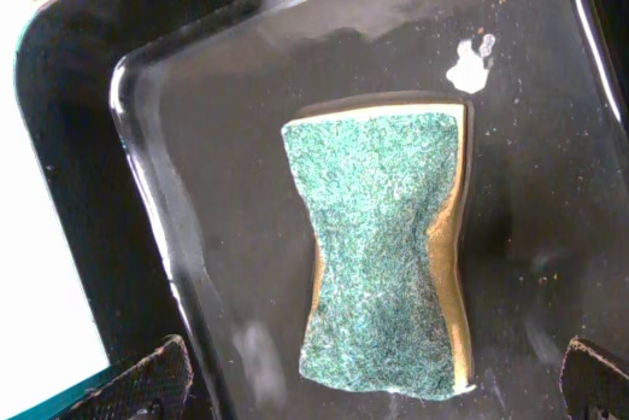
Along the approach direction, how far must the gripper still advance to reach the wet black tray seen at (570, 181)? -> 5.1 cm.
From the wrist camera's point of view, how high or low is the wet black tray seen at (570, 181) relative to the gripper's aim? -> 2.8 cm up.
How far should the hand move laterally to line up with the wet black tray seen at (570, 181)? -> 6.5 cm to the right.
